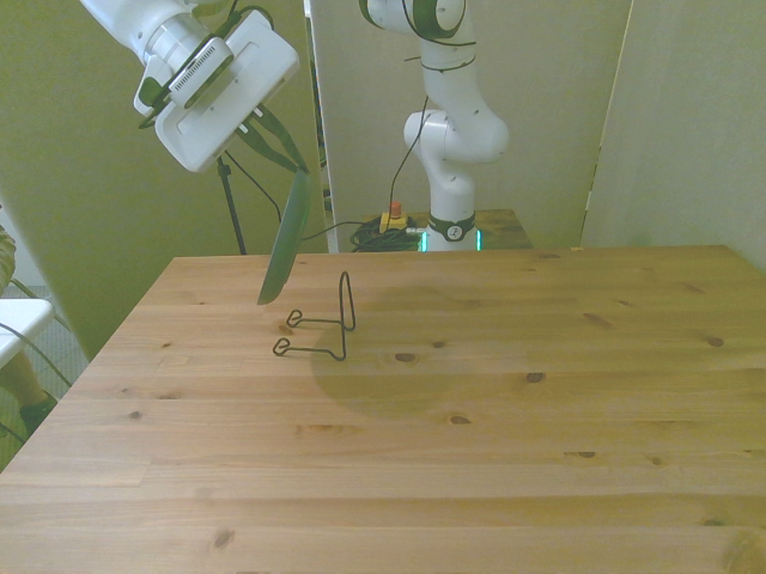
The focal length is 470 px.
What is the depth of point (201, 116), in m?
0.569
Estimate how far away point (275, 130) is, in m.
0.585
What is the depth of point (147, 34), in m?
0.529
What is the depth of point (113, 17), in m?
0.526
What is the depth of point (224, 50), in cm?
55.7
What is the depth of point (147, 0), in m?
0.524
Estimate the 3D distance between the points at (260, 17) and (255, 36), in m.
0.030
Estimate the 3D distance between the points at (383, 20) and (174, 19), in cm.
43.3
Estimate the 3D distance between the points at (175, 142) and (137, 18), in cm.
13.6
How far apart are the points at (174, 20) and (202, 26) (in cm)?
3.3
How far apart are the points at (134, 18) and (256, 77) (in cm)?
14.1
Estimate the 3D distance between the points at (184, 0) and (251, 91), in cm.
13.8
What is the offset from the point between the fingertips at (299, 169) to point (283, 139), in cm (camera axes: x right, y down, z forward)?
-1.8, -3.3, -1.9
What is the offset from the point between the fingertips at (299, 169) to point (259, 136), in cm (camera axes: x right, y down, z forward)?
-4.7, -3.5, -2.2
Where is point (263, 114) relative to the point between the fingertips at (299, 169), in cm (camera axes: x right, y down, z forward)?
-4.0, -6.2, -2.6
